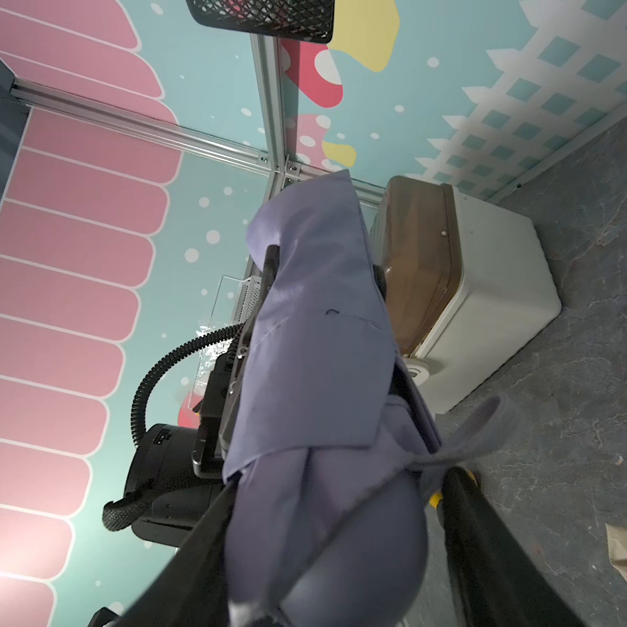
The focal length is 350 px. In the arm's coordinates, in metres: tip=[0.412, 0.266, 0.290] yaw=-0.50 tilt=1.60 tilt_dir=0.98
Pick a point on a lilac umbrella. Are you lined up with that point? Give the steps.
Lilac umbrella: at (316, 508)
Going straight down, the gripper lands: right of the image
Offset right in the image: about 0.013 m, after correcting for the viewing angle (in raw pixels, the point is left of the landing spot)
Offset up in the image: about -0.014 m
Image right, in the arm's axes = (cos(yaw), sin(yaw)) = (cos(-0.50), sin(-0.50)) = (0.878, -0.479)
Image up, in the arm's axes = (-sin(yaw), cos(yaw)) = (0.479, 0.878)
Move = offset right * image right + offset up * image up = 0.013 * (0.878, -0.479) + (-0.014) * (0.479, 0.878) = (0.005, -0.019) m
Goal = tip + move = (0.412, 0.266) + (0.005, -0.019) = (0.417, 0.247) m
Length of the move = sqrt(0.005^2 + (-0.019)^2) = 0.01965 m
Lined up (within 0.02 m)? 0.01965 < 0.02, so yes
